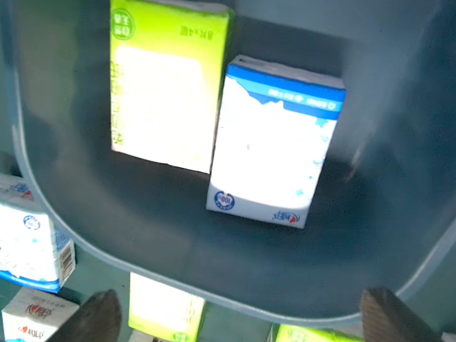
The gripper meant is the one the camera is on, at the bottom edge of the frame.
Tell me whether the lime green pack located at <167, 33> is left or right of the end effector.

left

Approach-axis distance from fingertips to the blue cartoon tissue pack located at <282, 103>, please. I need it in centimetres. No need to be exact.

7

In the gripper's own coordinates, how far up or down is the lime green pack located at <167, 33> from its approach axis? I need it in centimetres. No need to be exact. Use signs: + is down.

-7

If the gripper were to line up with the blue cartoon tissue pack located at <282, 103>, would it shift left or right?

right

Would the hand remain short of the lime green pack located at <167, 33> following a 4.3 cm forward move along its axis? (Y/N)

Y

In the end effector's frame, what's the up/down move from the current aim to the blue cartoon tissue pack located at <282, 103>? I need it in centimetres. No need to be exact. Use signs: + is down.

-4

